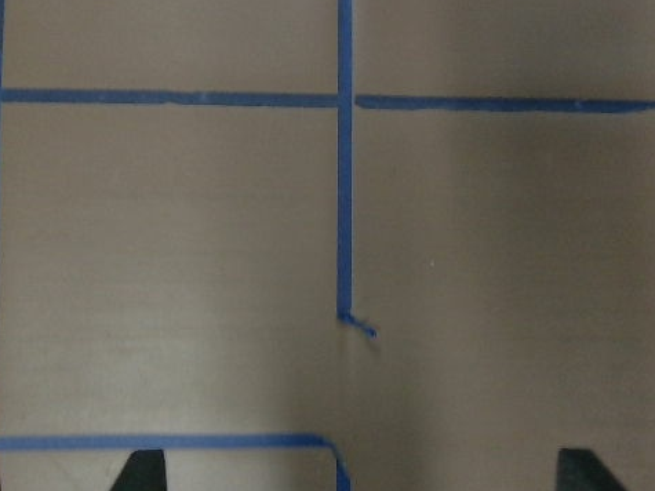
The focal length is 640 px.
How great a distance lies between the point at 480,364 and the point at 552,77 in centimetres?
21.3

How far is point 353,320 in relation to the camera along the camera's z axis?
1.490 ft

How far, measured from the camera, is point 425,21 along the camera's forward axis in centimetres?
45.1

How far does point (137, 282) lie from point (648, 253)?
0.37m

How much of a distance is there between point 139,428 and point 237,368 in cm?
7.9

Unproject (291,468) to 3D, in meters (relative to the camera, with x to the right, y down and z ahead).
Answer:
(-0.025, 0.158, 0.456)

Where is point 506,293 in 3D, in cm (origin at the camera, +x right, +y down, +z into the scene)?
(12.9, 3.4, 46.3)

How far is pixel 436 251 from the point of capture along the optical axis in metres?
0.46

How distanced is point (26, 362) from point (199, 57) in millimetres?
243

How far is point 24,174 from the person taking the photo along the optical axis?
17.11 inches

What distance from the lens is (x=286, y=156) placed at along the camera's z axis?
0.45 meters

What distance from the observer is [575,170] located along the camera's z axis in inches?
18.22

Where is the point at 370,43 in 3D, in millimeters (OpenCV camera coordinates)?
(30, -143, 448)

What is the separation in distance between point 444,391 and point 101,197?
0.912 feet

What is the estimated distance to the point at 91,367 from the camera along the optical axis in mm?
443

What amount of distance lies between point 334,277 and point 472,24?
0.677 ft

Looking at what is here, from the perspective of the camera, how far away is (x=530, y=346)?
1.528 ft

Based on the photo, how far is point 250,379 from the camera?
0.45 metres
